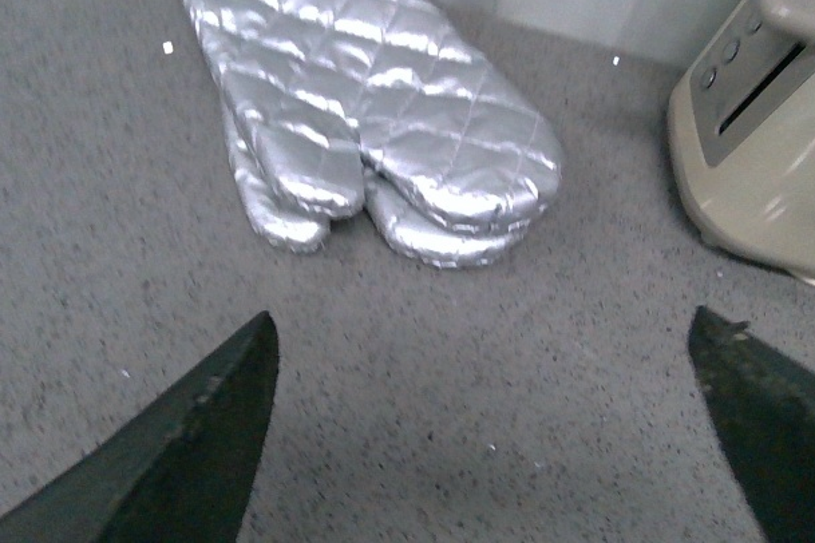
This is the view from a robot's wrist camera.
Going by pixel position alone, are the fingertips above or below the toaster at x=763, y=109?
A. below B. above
A
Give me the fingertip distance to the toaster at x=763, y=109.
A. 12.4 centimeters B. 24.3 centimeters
B
